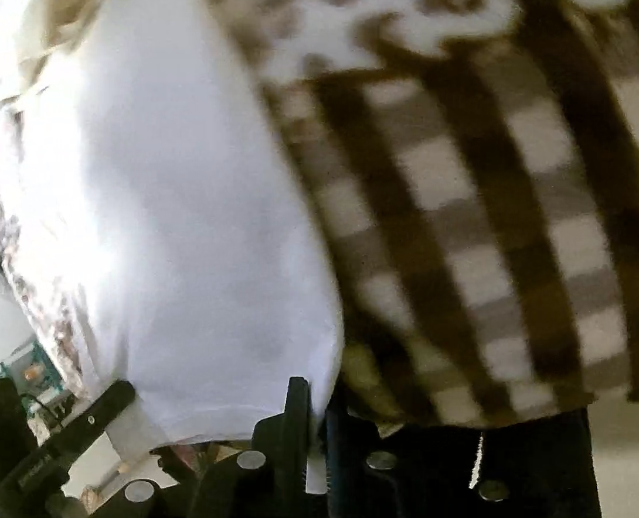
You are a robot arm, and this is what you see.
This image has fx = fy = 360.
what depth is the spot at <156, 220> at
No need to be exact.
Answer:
15 centimetres
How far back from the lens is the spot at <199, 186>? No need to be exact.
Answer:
13 centimetres
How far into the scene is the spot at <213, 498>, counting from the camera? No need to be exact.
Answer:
6 centimetres
